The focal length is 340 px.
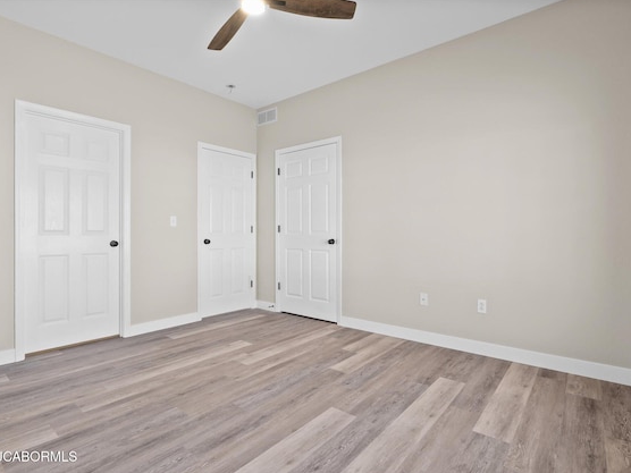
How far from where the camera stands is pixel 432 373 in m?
2.65

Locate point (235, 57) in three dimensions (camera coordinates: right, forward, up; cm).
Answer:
(-82, 352, 183)

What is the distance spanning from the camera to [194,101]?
424cm

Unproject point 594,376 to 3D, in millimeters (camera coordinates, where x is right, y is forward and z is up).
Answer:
(2051, 2550, -1029)

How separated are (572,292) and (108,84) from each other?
4.61 m

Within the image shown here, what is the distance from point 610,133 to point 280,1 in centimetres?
249

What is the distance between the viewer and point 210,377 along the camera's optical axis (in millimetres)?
2564

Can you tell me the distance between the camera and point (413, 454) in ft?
5.52

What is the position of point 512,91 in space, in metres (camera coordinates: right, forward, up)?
(1.66, 2.92, 1.23)

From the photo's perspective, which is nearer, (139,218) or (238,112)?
(139,218)

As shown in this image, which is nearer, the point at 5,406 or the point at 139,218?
the point at 5,406

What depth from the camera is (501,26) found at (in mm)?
2969

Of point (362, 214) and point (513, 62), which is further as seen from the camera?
point (362, 214)

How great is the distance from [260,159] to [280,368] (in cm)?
313

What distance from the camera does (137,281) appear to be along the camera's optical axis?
12.2 feet

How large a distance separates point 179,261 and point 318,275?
5.49 ft

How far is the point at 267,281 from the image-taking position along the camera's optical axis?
4854 millimetres

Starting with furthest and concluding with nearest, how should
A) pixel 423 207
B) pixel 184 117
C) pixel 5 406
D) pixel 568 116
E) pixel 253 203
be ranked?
pixel 253 203 > pixel 184 117 > pixel 423 207 > pixel 568 116 > pixel 5 406

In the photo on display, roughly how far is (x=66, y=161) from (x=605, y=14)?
15.1 ft

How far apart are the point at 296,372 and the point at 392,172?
86.6 inches

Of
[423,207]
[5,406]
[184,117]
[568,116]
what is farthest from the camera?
[184,117]

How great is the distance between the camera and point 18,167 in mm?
2907

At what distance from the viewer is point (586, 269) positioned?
259 cm
